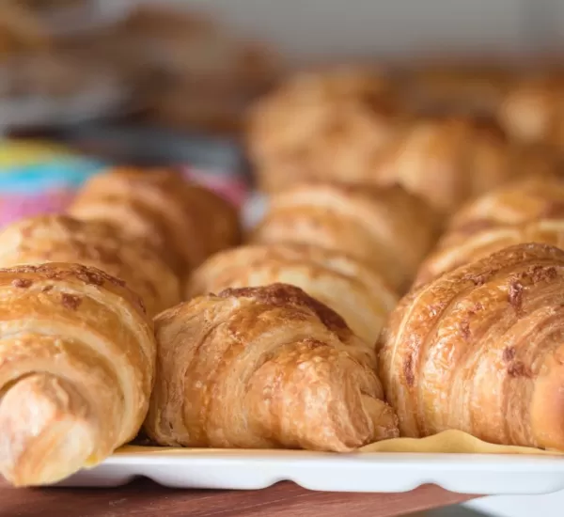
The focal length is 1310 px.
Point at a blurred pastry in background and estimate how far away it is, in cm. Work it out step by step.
Position in the image: (355, 225)
Endpoints: (269, 210), (434, 240)
Span in pixels = sqrt((434 - 269)**2 + (240 - 210)**2) = 168 px
Real span ~ 9.5 cm
Distance from the camera = focal length * real span / span in pixels = 1310 * 9.5 / 168 = 74.1 cm
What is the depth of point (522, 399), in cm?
51.8
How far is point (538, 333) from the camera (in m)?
0.522
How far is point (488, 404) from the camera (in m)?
0.520
